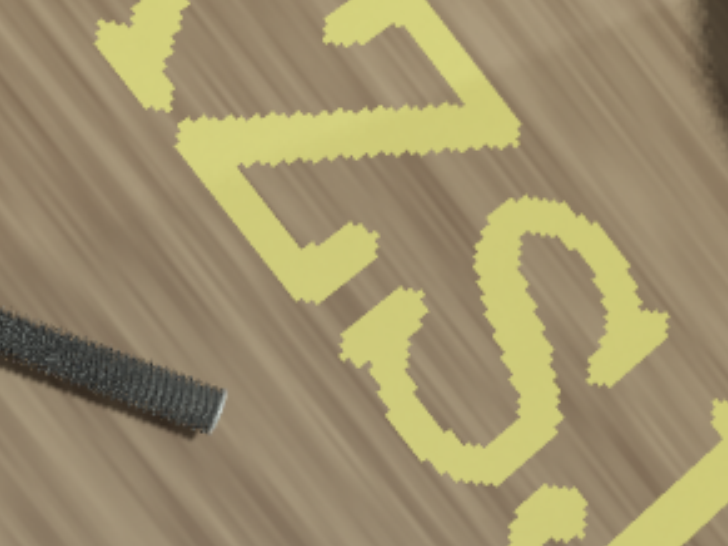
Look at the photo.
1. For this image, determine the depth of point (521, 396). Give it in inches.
~7.2 in.
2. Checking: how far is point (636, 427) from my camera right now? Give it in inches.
~7.4 in.
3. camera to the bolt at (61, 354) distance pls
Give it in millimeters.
~164 mm.
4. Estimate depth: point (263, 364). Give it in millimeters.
~177 mm.
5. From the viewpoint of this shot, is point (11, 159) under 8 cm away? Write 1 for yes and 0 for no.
0
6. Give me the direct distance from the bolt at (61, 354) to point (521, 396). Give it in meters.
~0.049 m.
